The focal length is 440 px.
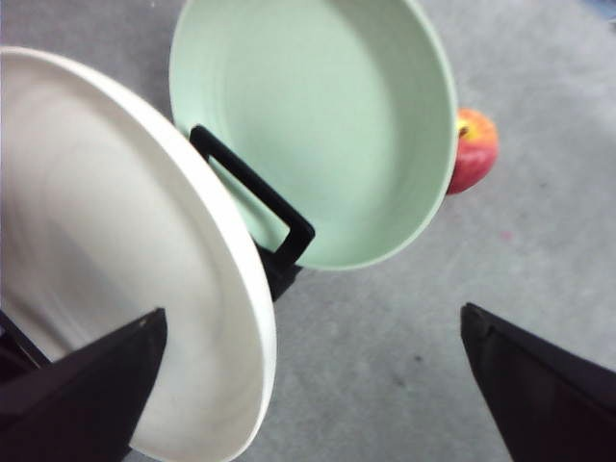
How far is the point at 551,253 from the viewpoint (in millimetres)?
423

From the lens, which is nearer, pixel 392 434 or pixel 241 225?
pixel 241 225

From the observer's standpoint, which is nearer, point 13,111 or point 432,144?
point 13,111

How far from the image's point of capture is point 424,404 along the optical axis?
93 mm

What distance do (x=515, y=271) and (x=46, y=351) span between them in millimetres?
368

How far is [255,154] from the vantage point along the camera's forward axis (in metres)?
0.317

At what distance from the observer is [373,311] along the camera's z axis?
34.8 cm

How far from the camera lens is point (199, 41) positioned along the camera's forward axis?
0.951ft

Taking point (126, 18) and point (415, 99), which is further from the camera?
point (126, 18)

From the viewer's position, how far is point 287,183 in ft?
1.022

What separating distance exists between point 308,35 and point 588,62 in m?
0.500

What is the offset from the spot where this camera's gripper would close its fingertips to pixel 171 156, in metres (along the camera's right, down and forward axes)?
(-0.047, -0.054, 0.019)

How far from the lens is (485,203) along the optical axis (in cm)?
42.8

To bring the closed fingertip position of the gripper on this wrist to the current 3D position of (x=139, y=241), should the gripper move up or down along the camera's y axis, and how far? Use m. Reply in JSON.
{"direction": "up", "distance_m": 0.025}

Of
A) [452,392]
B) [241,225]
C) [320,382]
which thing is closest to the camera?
[452,392]

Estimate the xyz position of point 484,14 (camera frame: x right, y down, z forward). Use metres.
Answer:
(0.216, -0.277, 0.560)

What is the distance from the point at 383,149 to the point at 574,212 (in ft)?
0.986

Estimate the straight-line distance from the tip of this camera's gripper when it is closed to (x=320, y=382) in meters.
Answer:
0.206

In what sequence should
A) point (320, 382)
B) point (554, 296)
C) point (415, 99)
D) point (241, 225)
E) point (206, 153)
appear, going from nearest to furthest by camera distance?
1. point (241, 225)
2. point (415, 99)
3. point (206, 153)
4. point (320, 382)
5. point (554, 296)

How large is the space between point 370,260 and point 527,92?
0.366 meters

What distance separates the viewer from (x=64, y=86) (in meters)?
0.171

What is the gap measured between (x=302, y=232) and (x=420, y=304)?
0.139 metres

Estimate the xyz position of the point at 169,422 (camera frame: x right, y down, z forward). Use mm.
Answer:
(-25, 33, 75)

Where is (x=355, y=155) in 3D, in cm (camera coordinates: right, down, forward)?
(2.5, -4.8, 27.4)

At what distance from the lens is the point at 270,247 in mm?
314

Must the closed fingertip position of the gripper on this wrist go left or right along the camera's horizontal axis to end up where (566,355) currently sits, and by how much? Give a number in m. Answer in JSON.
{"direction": "right", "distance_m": 0.049}

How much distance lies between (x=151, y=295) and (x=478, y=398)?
17.3 centimetres
